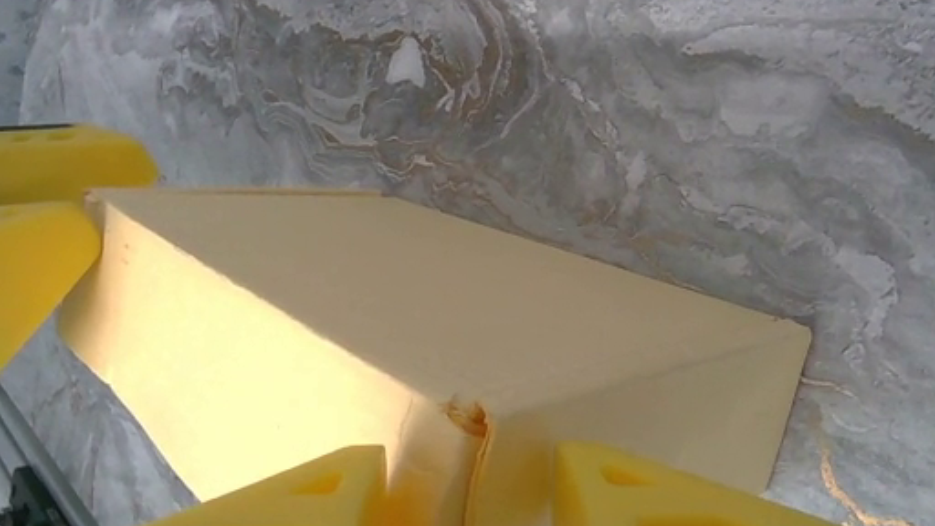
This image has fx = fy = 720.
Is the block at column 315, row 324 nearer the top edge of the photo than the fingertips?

yes

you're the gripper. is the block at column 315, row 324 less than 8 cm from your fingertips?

yes

